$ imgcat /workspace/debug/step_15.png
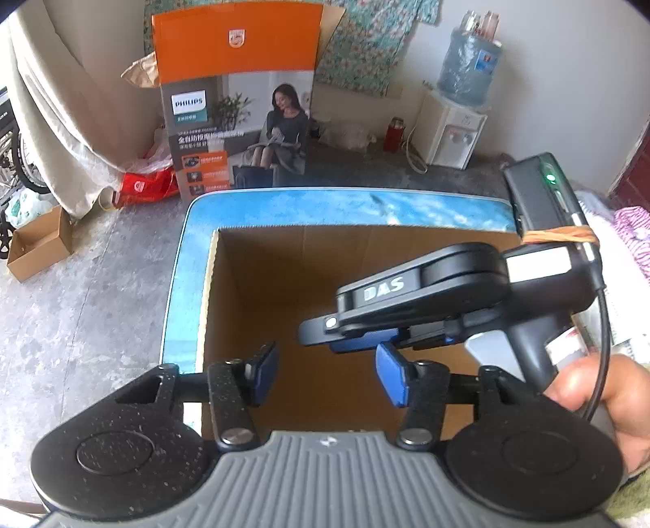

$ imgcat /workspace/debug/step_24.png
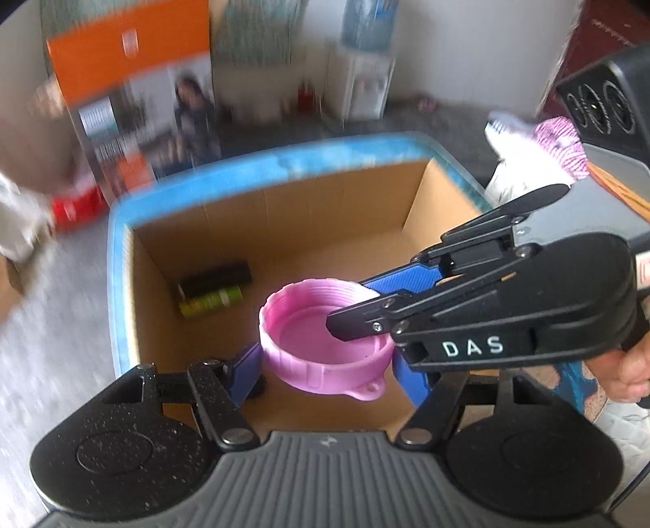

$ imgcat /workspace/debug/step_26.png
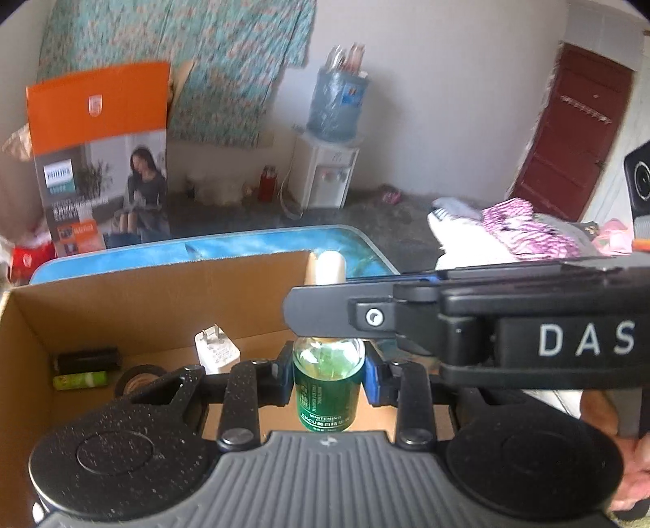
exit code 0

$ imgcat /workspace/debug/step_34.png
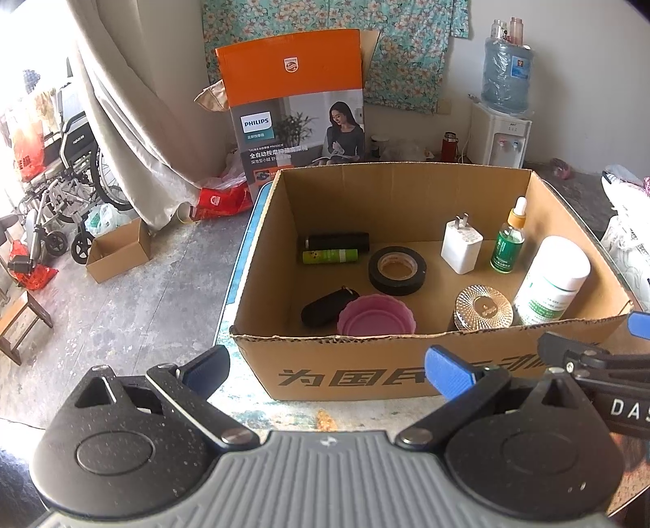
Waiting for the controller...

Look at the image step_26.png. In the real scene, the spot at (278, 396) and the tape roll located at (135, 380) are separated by 222 millimeters, point to point.
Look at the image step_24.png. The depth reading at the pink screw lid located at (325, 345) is 145 millimeters.
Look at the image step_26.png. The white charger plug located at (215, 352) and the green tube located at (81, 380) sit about 154 millimeters from each other.
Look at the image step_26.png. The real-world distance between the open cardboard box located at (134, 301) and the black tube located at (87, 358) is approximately 89 millimeters.
